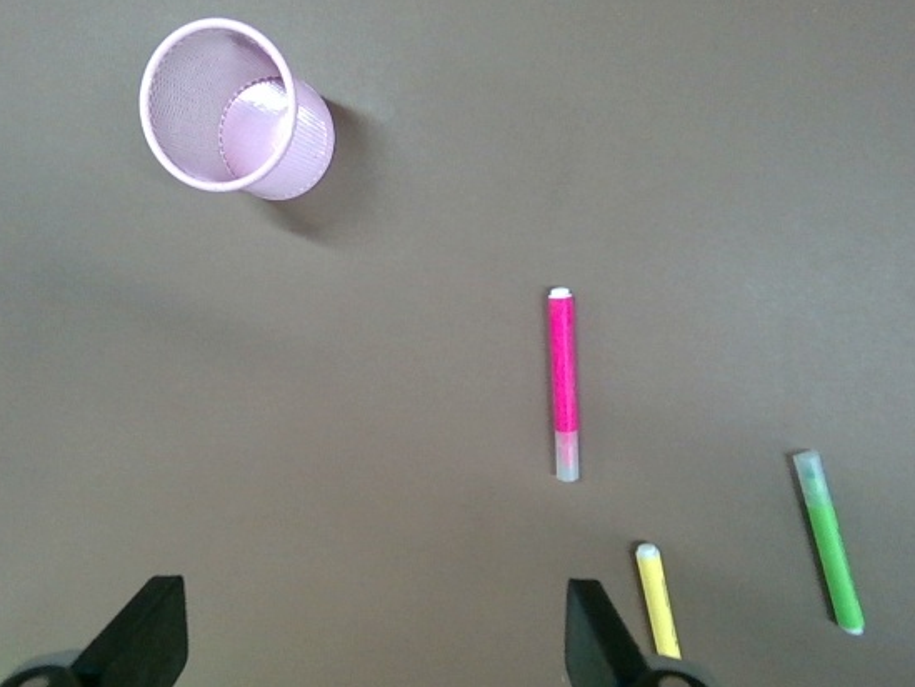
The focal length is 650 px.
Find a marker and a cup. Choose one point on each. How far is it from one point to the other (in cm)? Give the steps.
Marker: at (805, 462), depth ≈ 42.5 cm
Cup: at (232, 124), depth ≈ 43.8 cm
Gap across the image ≈ 44.7 cm
Depth gap = 43.8 − 42.5 = 1.3 cm
Total distance = √(gap across the image² + depth gap²) = √(44.7² + 1.3²) = 44.7 cm
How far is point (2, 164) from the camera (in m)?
0.48
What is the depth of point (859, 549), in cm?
43.4
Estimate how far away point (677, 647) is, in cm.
45.8
